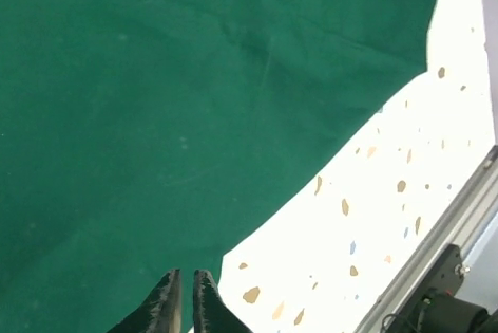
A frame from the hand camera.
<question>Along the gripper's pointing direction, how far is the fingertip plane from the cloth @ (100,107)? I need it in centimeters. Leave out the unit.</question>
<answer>11.1</answer>
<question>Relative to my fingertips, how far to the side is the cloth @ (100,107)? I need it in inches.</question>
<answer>2.1 to the left</answer>
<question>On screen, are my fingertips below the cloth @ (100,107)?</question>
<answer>yes</answer>
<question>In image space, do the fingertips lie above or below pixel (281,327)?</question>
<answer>above</answer>
